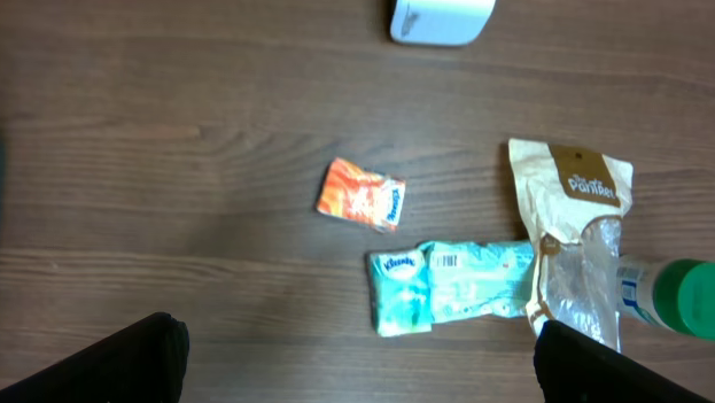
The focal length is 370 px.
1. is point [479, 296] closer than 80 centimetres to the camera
yes
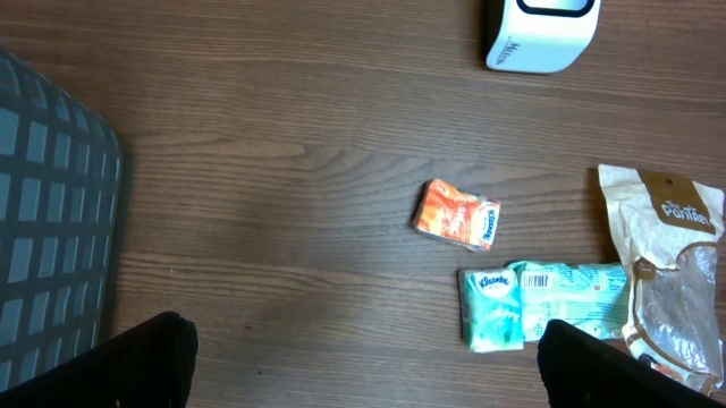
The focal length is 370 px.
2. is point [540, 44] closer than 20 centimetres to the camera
no
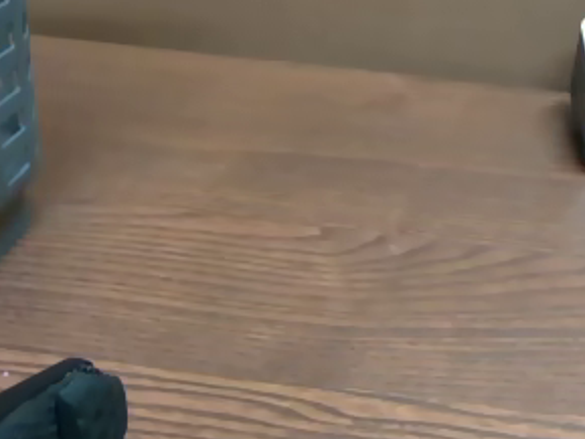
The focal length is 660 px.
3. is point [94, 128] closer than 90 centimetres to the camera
yes
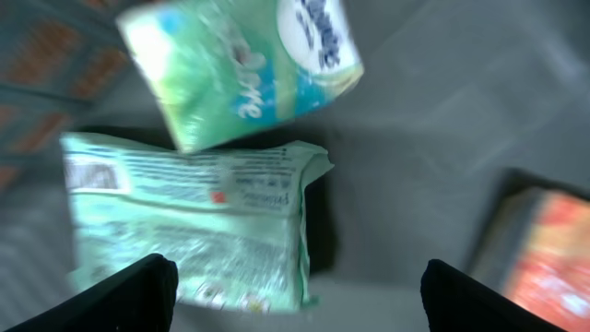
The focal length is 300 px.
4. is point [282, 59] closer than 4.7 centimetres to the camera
no
